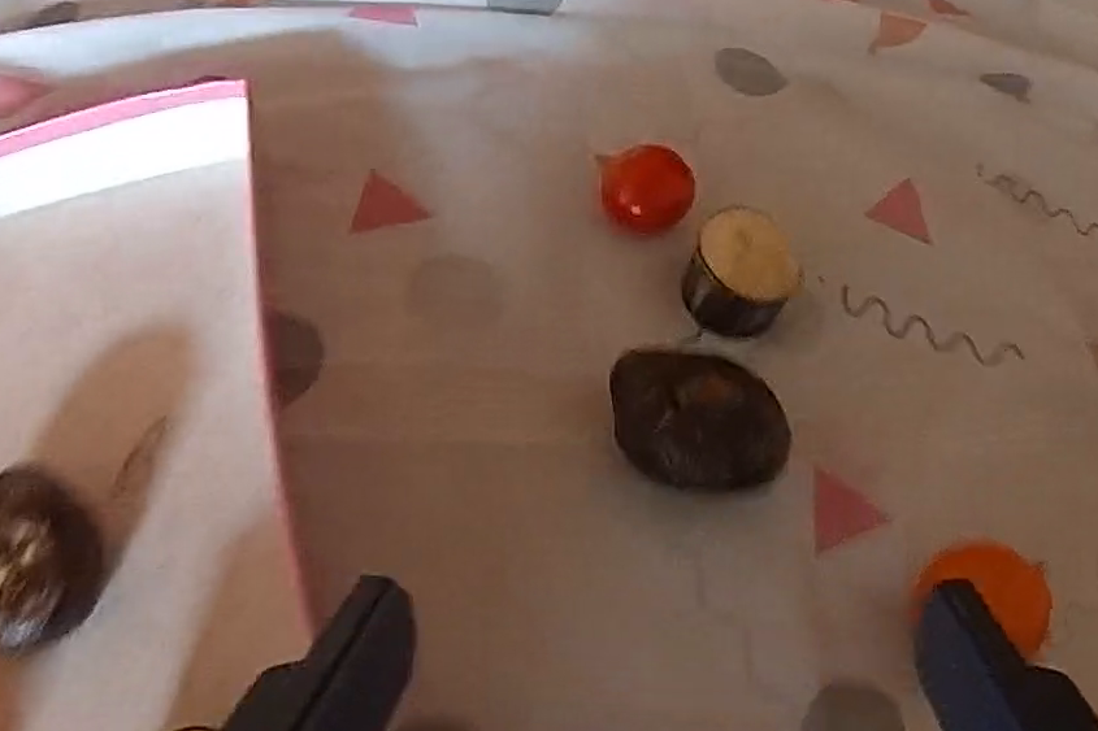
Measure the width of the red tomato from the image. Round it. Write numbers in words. three centimetres
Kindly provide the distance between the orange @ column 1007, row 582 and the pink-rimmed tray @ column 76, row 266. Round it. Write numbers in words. twenty-eight centimetres
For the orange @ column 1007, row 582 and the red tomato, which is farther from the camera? the red tomato
